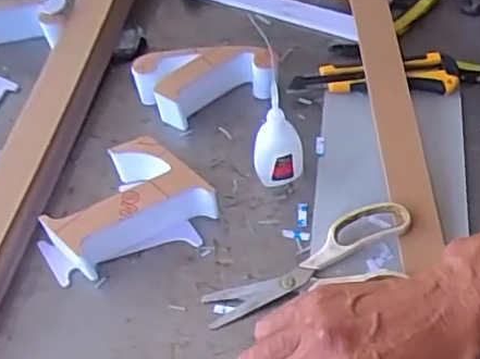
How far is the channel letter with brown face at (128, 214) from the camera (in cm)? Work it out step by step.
Endpoints: (39, 249), (213, 189)
Actual size ≈ 16.1 cm
Size in the image = √((213 - 39)² + (249 - 189)²) = 184 px
Focal length ≈ 640 px
Distance = focal length · actual size / size in the image = 640 · 16.1 / 184 = 56.0 cm
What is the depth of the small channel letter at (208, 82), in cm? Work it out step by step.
Endpoints: (136, 91), (272, 78)
Actual size ≈ 13.5 cm
Size in the image = √((272 - 136)² + (91 - 78)²) = 137 px
Distance = focal length · actual size / size in the image = 640 · 13.5 / 137 = 63.1 cm
